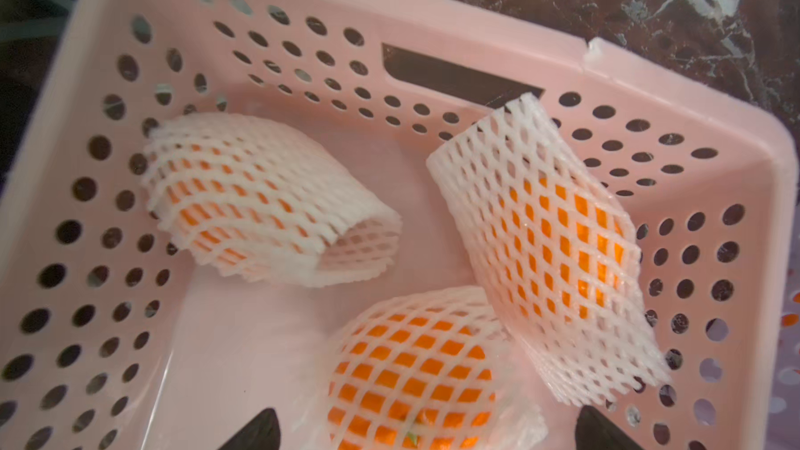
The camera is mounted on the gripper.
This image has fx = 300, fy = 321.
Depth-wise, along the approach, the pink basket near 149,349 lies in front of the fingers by 5.2 centimetres.
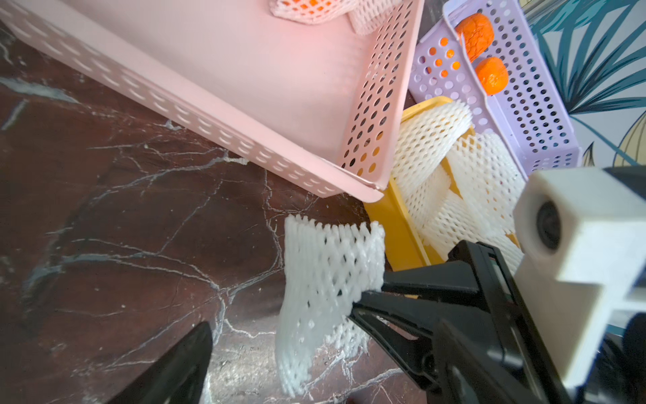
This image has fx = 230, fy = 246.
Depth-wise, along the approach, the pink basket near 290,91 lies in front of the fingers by 19.4 centimetres.
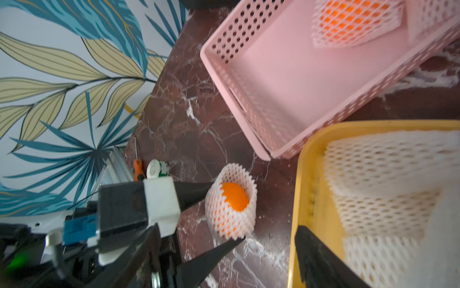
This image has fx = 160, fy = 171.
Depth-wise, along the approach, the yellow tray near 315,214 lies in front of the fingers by 9.9 centimetres.
